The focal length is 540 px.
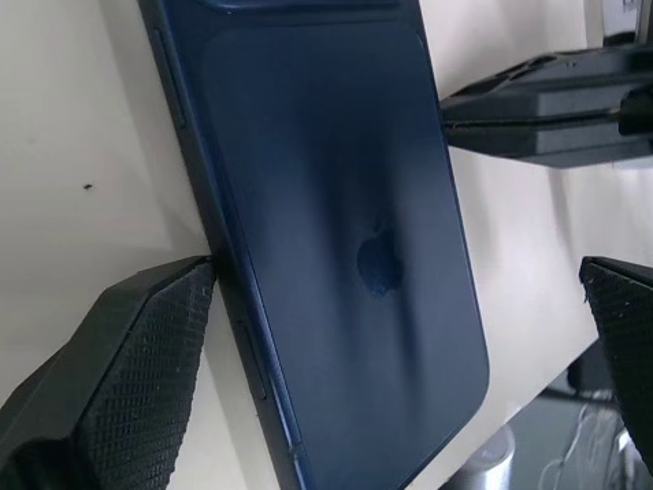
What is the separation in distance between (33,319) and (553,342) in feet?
0.620

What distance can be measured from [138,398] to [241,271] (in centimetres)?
3.1

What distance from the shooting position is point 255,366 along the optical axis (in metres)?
0.102

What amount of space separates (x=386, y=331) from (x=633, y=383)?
0.051 metres

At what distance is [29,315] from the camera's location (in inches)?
3.38

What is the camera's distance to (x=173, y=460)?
0.085m

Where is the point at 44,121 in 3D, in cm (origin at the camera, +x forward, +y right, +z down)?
(8.5, -4.4, -1.9)

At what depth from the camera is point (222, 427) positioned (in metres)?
0.106

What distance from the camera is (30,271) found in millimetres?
86

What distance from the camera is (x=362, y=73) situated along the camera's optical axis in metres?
0.113

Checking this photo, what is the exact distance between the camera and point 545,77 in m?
0.136

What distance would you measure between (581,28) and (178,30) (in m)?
0.195

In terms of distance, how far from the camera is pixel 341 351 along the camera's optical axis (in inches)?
4.34

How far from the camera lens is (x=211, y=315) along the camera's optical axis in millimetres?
104

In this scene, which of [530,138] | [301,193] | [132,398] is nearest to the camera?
[132,398]

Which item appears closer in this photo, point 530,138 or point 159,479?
point 159,479

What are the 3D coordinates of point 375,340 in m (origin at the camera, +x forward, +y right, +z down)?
(0.118, 0.011, 0.021)

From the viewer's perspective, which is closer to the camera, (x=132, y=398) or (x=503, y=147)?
(x=132, y=398)

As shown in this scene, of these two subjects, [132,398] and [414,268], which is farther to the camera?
[414,268]

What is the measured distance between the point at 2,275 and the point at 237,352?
4.3cm

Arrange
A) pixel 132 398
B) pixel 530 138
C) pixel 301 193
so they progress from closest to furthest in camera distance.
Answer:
pixel 132 398, pixel 301 193, pixel 530 138

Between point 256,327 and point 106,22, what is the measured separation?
5.8 centimetres

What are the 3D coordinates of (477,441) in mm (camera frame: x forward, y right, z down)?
(176, 49, 65)
